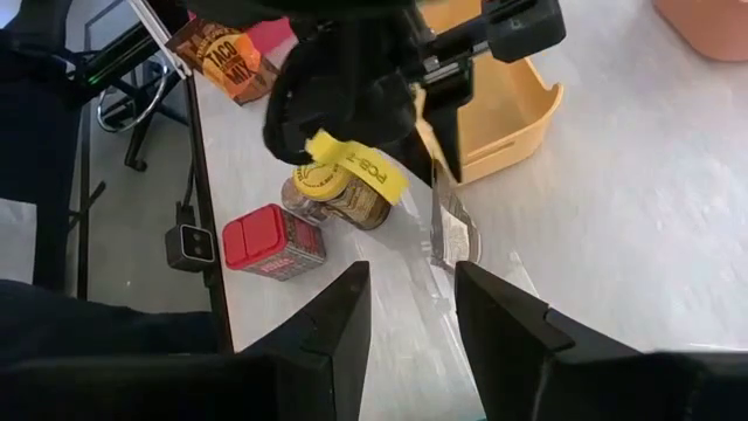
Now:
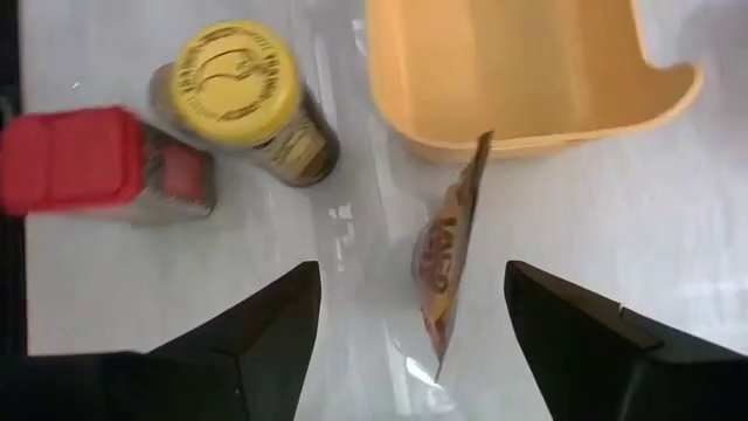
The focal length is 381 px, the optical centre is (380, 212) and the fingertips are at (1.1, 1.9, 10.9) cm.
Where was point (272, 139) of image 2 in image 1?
[344, 192]
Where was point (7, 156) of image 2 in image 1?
[227, 241]
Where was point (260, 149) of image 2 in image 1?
[338, 198]
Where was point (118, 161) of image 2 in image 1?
[274, 228]
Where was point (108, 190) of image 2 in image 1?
[272, 244]
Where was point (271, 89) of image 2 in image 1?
[337, 166]
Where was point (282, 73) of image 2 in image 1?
[340, 157]
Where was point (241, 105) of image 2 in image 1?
[325, 177]
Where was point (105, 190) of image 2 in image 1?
[271, 245]
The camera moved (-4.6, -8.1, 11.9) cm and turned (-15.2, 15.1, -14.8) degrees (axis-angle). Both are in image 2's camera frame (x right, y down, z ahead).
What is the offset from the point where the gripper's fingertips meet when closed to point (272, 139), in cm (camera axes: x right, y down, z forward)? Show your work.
Match in image 1: (344, 192)
Lens distortion: small
With the camera's turn undone = (344, 192) rotated by (15.2, -15.1, 14.8) degrees = (254, 59)
Parallax in y = 59 - 139 = -80 px
Pixels from centre = 59 - 212 = -153 px
Depth = (focal length * move down - pixels from centre * move ahead) / parallax = (381 * (-8.1) - (-153) * 11.9) / (-80) = (-3086.1 - (-1820.7)) / (-80) = -1265.4 / (-80) = 15.8 cm
Right of the camera = (x - centre x) * depth / focal length = (272 - 380) * 15.8 / 381 = -4.5 cm
Down from the camera = (y - centre y) * depth / focal length = (139 - 212) * 15.8 / 381 = -3.0 cm
From the fingertips = (right, down, depth) - fingertips = (-4.5, -3.0, 15.8) - (1.1, 1.9, 10.9) = (-5.6, -4.9, 4.9) cm
If I closed now, would that point be between the fingertips? no
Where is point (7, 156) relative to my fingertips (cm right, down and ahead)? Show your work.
Match in image 1: (227, 241)
Lens distortion: small
With the camera's turn undone = (227, 241) rotated by (15.2, -15.1, 14.8) degrees = (98, 72)
Parallax in x = 98 - 7 = 91 px
Pixels from centre = 98 - 380 = -282 px
Depth = (focal length * move right - pixels from centre * move ahead) / parallax = (381 * (-4.6) - (-282) * 11.9) / 91 = (-1752.6 - (-3355.8)) / 91 = 1603.2 / 91 = 17.6 cm
Right of the camera ~ -17.5 cm
Down from the camera ~ -2.6 cm
From the fingertips = (right, down, depth) - fingertips = (-17.5, -2.6, 17.6) - (1.1, 1.9, 10.9) = (-18.6, -4.5, 6.7) cm
If I closed now, would that point be between the fingertips? no
